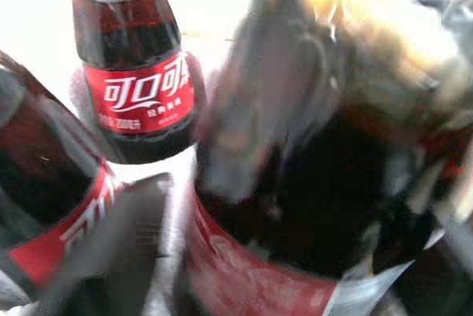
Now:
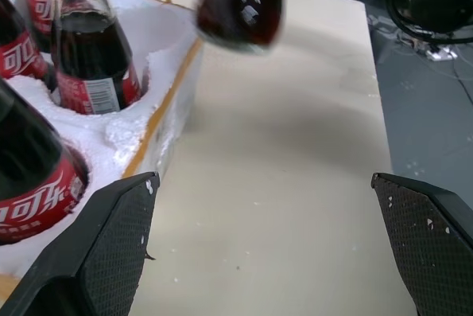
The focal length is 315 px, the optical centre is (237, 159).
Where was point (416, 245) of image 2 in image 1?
on the gripper
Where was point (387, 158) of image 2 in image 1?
out of view
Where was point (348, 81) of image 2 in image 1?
out of view
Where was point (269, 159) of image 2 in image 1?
out of view
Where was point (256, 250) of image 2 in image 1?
out of view
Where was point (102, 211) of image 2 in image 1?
on the gripper
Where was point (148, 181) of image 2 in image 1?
on the gripper
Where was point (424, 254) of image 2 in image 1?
on the gripper
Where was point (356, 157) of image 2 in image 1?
out of view
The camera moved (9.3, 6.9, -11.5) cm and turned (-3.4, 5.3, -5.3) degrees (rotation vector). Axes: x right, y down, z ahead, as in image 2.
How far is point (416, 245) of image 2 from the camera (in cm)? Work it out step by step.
In image 1: it moves with the camera, so can't triangulate
Depth ≈ 7.9 cm
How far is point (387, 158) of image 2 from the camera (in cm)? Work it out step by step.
In image 1: out of view, so can't triangulate
Depth ≈ 32.7 cm
